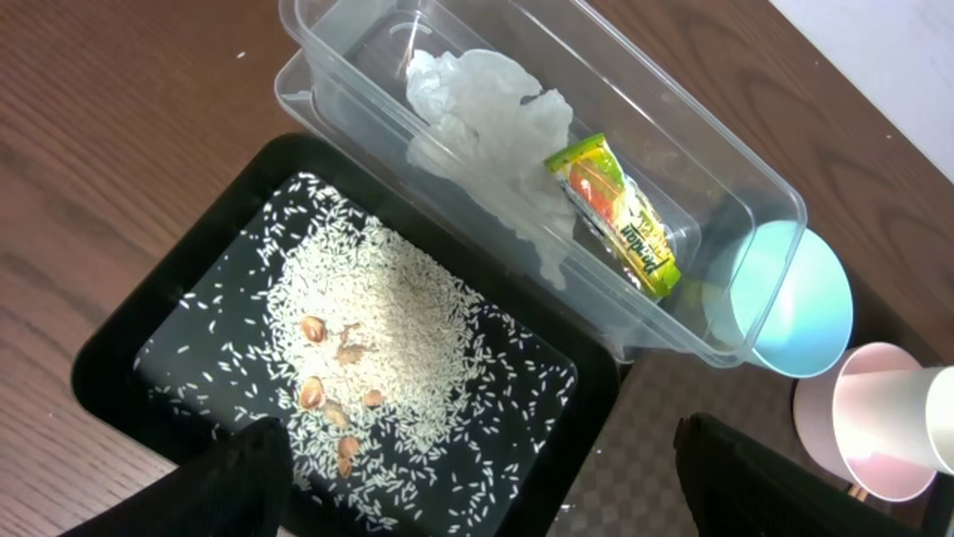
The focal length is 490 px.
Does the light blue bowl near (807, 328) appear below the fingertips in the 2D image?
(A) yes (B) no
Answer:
B
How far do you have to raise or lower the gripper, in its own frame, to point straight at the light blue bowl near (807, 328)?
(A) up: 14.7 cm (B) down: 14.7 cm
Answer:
B
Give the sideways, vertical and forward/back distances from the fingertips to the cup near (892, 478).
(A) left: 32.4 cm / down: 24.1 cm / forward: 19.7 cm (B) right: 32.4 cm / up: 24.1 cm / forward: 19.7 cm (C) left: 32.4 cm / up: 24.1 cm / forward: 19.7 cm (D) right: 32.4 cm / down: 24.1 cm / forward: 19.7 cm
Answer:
D
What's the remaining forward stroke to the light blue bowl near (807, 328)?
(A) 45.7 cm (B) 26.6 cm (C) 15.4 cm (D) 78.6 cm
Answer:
B
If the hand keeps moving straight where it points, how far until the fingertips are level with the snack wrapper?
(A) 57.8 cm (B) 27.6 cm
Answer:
B
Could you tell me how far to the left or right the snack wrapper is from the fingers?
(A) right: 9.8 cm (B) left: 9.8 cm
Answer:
A
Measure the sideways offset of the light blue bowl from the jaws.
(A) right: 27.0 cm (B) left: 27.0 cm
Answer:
A
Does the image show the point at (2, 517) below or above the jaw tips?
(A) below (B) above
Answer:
A
